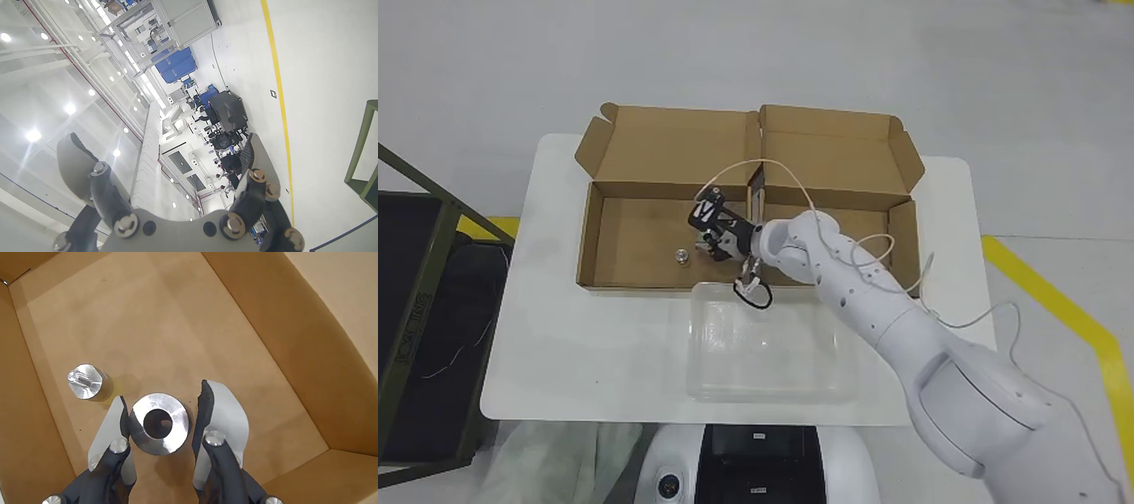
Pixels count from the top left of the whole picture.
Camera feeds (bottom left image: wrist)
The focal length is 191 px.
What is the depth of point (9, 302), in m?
0.197
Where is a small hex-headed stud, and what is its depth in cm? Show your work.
Pixel: (85, 381)
Edge pixels: (79, 398), (99, 369)
Span in pixels = √((99 − 79)² + (398 − 369)²) = 35 px
Physical span ≈ 2.4 cm
Depth = focal length × physical span ÷ span in pixels = 191 × 2.4 ÷ 35 = 13.1 cm
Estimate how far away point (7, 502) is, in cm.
10.7
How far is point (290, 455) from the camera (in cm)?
14.6
